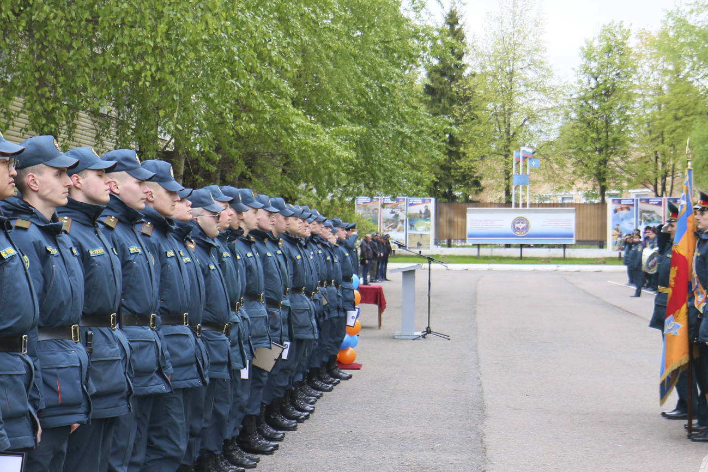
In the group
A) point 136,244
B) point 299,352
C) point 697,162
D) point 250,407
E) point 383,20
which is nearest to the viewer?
point 136,244

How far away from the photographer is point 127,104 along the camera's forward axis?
38.2 ft

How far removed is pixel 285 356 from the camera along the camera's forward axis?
338 inches

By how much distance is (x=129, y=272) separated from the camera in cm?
501

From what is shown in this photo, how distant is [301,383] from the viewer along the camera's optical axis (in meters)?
10.8

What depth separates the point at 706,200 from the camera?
886 centimetres

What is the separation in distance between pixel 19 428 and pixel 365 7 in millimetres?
18029

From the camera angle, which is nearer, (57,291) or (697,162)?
(57,291)

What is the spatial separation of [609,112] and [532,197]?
1120cm

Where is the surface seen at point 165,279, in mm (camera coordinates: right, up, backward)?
(-1186, -273, -5543)

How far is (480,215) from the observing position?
166ft

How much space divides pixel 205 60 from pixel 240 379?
573 centimetres

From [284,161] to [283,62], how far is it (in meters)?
5.80

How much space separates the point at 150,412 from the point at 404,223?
4395cm

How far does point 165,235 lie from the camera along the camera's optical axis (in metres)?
5.64

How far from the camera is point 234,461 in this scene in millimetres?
7295

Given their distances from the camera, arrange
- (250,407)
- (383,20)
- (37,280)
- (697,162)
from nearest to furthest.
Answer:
(37,280) < (250,407) < (383,20) < (697,162)

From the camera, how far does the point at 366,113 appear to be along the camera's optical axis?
2291cm

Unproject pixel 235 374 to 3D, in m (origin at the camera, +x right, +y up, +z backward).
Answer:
(-0.87, -1.01, -6.47)

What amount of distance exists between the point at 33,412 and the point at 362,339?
1355 centimetres

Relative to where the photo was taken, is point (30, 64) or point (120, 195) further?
point (30, 64)

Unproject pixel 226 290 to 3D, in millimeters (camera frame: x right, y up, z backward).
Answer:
(-914, -392, -6320)

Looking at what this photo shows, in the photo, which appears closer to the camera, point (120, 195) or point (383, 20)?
point (120, 195)
